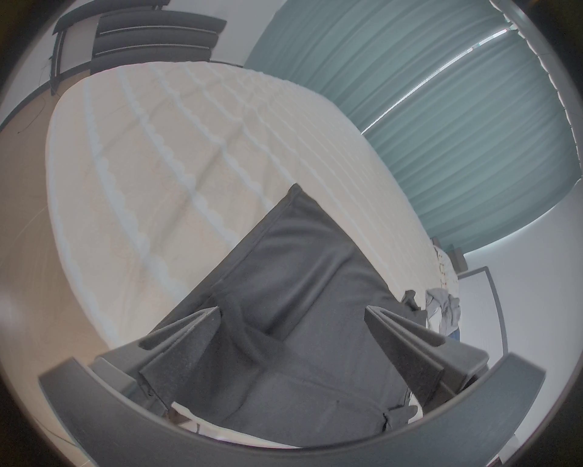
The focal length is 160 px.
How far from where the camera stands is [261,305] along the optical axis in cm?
15.3

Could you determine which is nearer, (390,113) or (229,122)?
(229,122)

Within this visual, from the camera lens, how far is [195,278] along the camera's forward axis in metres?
0.132

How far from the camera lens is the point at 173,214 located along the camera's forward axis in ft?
0.453

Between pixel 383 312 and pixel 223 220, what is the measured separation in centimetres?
17.0

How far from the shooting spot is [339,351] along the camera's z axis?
182mm

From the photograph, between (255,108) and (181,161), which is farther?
(255,108)

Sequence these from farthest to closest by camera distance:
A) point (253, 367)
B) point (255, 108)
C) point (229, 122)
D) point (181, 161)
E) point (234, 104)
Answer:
1. point (255, 108)
2. point (234, 104)
3. point (229, 122)
4. point (181, 161)
5. point (253, 367)

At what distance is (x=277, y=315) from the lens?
0.515 ft

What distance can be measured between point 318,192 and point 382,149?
1380mm

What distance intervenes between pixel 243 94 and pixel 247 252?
398mm

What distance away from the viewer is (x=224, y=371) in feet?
0.352

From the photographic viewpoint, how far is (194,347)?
0.202ft

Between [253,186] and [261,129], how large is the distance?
0.157m

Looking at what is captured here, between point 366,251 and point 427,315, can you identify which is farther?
point 427,315

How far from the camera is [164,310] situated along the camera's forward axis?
0.349ft

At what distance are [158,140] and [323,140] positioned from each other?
1.451 feet

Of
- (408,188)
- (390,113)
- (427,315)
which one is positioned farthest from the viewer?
(408,188)

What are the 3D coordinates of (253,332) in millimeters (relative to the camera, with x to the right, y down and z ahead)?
(-36, 96, 137)

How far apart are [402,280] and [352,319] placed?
11.47 inches

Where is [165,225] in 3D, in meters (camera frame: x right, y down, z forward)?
(-0.122, -0.008, 0.129)

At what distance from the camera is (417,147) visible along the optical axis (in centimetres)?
103.5

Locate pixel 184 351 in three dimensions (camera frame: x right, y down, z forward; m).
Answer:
(-0.048, 0.053, 0.053)
